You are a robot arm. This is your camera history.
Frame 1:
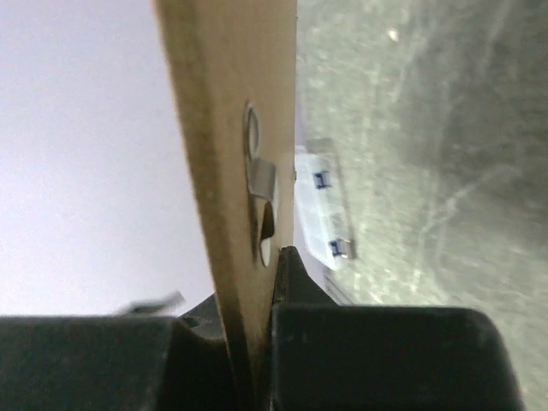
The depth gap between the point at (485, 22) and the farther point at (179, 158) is 41.4cm.
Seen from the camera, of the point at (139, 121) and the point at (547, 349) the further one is the point at (139, 121).
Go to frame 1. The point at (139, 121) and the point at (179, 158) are 9.1cm apart.
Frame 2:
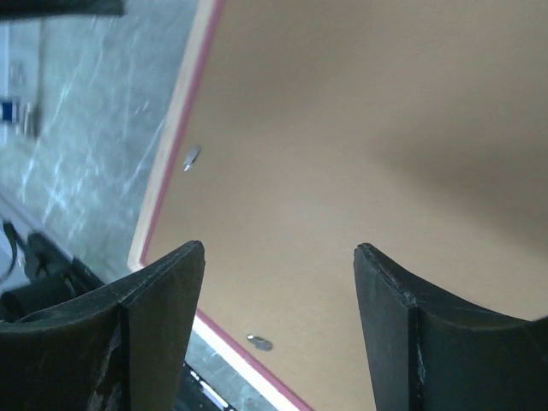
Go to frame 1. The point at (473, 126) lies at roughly 30.4cm from the camera.
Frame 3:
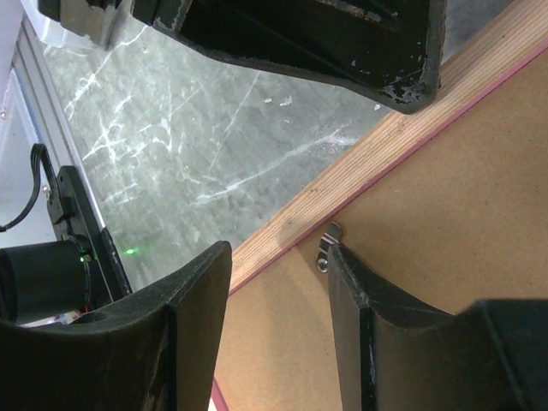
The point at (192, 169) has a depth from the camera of 23.9cm.
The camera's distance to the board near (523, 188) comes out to 10.8cm.
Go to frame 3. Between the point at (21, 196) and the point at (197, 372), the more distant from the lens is the point at (21, 196).
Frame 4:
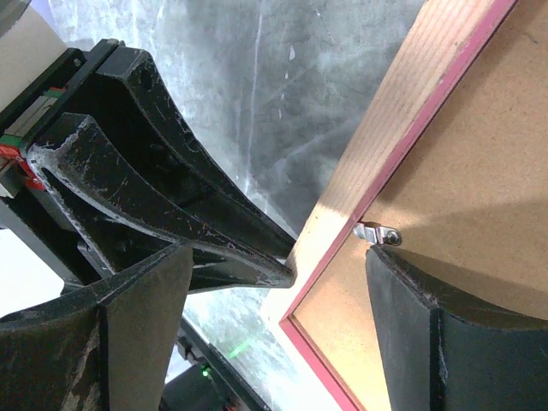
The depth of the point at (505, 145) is 9.8cm.
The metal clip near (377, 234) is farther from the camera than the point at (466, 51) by 5.3cm.
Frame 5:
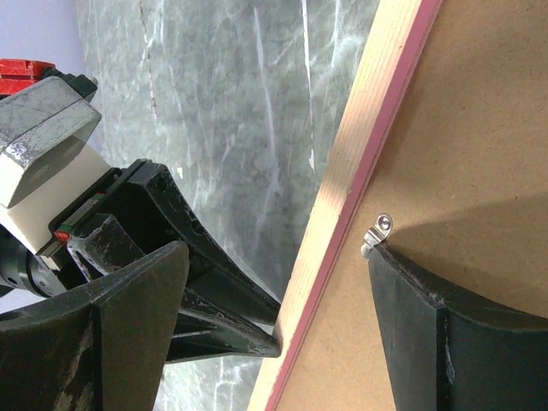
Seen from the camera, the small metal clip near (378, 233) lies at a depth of 15.0cm.
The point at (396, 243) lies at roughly 14.4cm from the camera.
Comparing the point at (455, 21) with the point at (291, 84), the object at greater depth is the point at (291, 84).
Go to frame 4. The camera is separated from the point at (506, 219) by 10.5cm.
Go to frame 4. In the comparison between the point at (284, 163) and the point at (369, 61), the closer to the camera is the point at (369, 61).
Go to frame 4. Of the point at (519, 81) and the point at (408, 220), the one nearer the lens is the point at (519, 81).
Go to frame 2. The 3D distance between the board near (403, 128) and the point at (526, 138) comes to 6.3cm.
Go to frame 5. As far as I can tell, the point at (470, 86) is 10.9cm from the camera.
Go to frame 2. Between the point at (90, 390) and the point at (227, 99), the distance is 24.5cm.
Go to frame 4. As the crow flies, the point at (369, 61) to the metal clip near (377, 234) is 6.6cm.
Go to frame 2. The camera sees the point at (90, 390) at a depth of 6.8cm.
